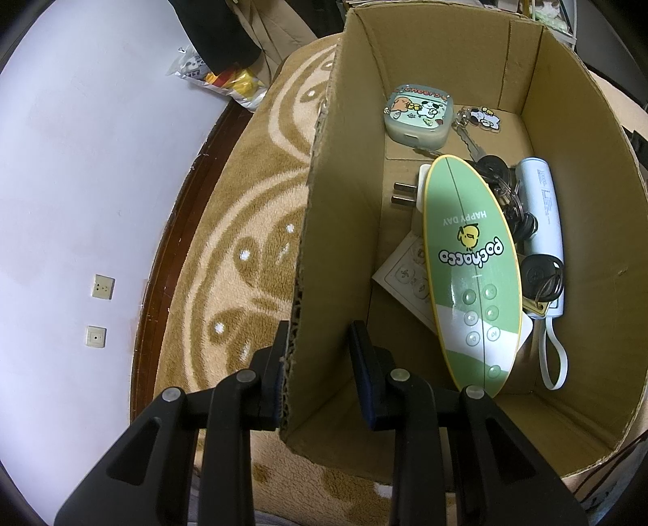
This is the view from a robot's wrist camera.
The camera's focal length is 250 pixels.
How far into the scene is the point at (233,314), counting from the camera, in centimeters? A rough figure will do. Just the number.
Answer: 22
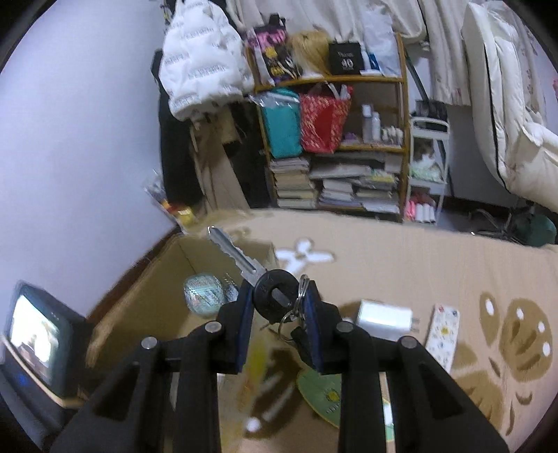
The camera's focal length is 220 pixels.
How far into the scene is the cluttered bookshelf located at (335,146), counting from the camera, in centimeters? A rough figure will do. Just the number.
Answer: 86
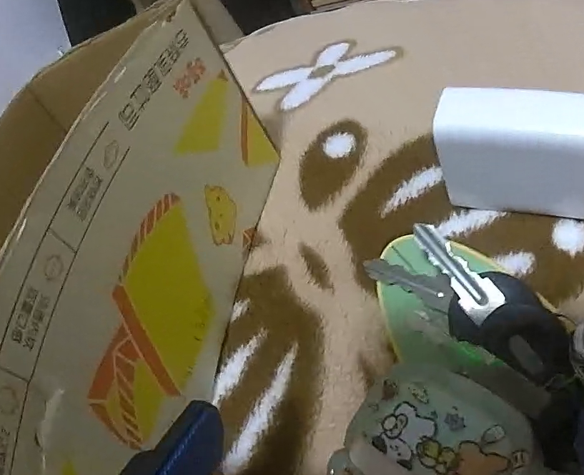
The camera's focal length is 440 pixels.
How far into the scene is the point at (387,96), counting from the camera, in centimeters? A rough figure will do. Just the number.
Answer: 25
